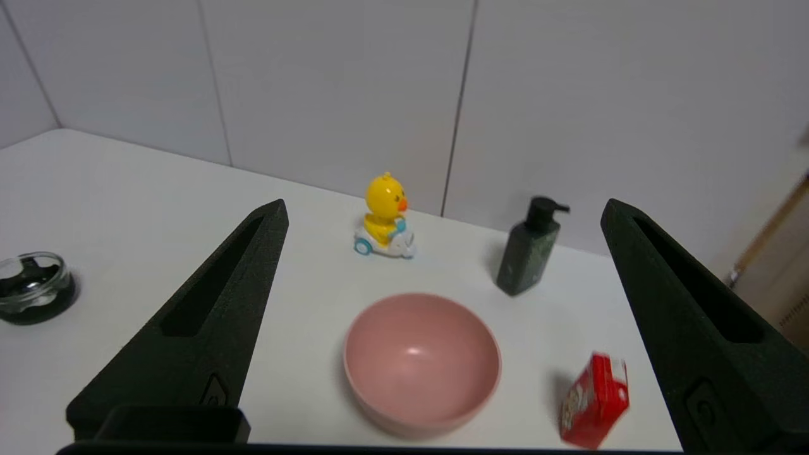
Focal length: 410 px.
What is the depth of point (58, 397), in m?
0.40
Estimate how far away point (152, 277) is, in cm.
53.0
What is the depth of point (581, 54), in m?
0.49
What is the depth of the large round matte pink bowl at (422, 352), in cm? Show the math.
True size ≈ 14.6 cm
Edge pixels: (389, 297), (455, 428)
Size in pixels = sqrt((455 - 389)^2 + (428 - 297)^2) = 147 px
Depth = focal length * true size / size in pixels = 410 * 14.6 / 147 = 40.7 cm
